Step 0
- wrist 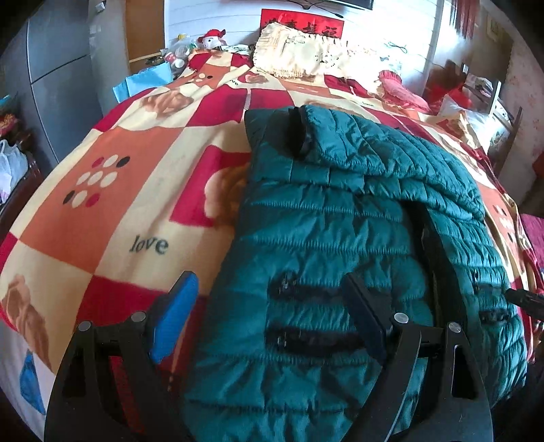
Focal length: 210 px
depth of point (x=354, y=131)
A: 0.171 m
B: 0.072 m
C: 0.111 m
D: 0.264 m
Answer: D: 0.264 m
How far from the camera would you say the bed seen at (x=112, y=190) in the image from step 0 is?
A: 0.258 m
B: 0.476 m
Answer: A: 0.258 m
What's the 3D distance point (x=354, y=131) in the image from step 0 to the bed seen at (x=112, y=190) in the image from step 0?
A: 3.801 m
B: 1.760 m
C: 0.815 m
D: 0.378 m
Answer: D: 0.378 m
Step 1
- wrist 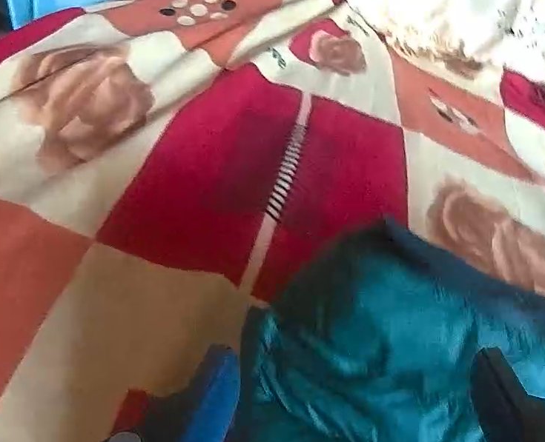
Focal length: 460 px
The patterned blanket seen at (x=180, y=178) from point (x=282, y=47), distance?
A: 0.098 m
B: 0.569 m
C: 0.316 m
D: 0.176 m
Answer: C: 0.316 m
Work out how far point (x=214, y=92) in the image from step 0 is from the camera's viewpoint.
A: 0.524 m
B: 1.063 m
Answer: A: 0.524 m
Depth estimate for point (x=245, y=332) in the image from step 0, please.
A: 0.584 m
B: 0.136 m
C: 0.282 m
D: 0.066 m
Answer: B: 0.136 m
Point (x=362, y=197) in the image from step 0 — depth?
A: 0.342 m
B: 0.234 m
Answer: B: 0.234 m
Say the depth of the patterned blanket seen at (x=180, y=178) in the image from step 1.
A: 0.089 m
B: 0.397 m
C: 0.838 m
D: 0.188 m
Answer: B: 0.397 m
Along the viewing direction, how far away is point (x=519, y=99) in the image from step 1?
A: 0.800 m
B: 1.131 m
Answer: A: 0.800 m
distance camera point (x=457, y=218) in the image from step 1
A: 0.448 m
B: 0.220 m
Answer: A: 0.448 m
